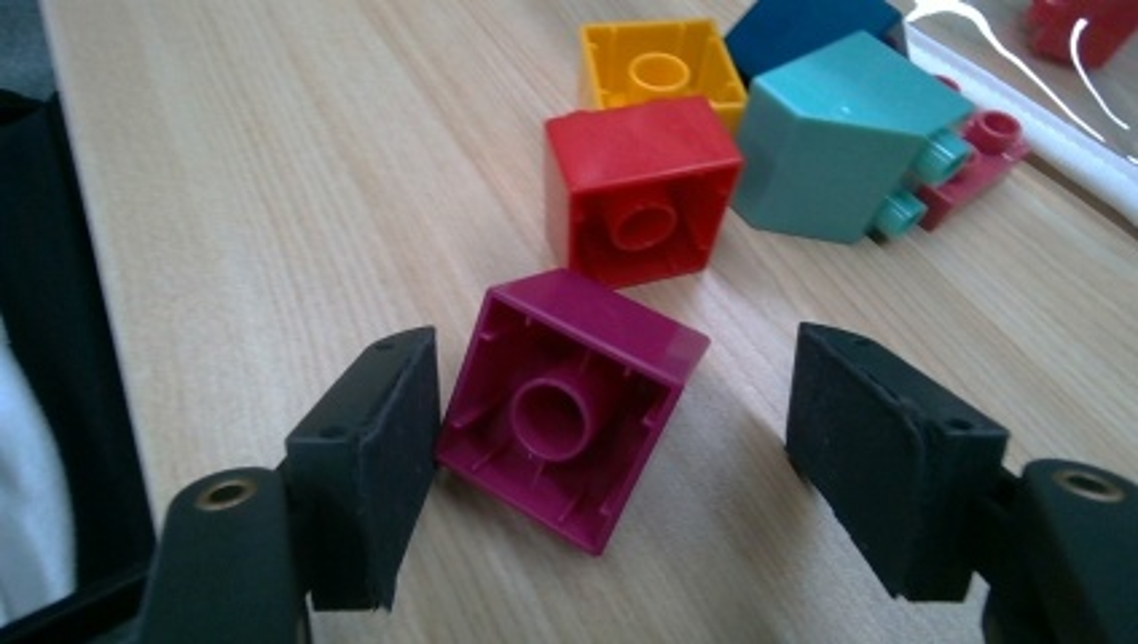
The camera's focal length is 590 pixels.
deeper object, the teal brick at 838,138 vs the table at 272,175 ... table
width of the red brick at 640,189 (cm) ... 3
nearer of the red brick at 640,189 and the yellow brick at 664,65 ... red brick
